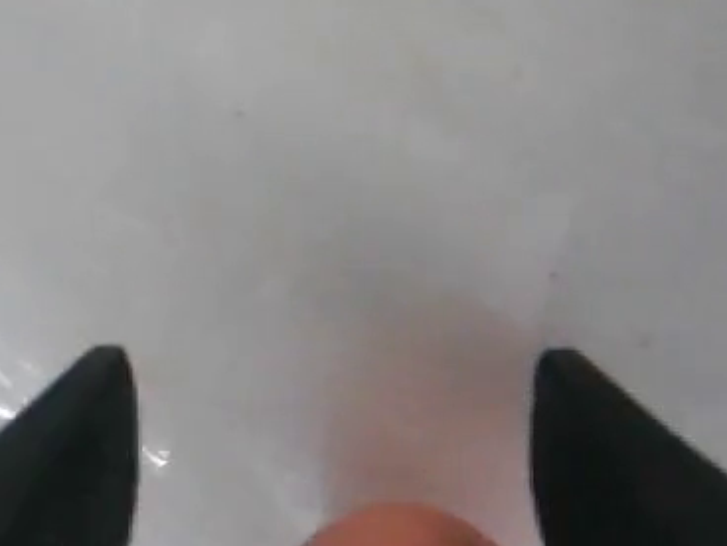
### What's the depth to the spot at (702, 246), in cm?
The depth is 11.6 centimeters.

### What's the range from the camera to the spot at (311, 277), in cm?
I'd estimate 13.1 centimeters.

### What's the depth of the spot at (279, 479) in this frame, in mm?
It's 153 millimeters away.

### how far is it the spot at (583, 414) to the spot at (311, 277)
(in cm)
4.1 centimeters

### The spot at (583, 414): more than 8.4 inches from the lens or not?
No.

